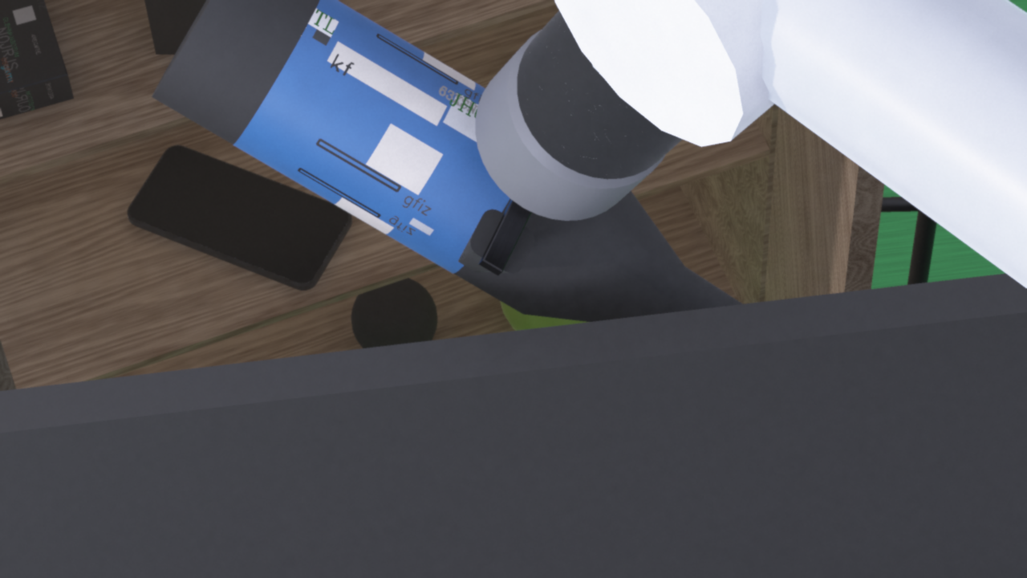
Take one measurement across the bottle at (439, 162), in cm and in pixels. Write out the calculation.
Real size ~ 24.8 cm
Edge pixels: (195, 19), (689, 309)
Size in pixels = sqrt((689 - 195)**2 + (309 - 19)**2) = 573 px
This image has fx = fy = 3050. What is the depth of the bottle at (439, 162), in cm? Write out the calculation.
Distance = focal length * real size / size in pixels = 3050 * 24.8 / 573 = 132.0 cm
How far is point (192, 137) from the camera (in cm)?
217.7
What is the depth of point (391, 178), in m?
1.28
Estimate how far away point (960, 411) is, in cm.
132.5
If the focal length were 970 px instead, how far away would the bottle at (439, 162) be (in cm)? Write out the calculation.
Distance = focal length * real size / size in pixels = 970 * 24.8 / 573 = 42.0 cm
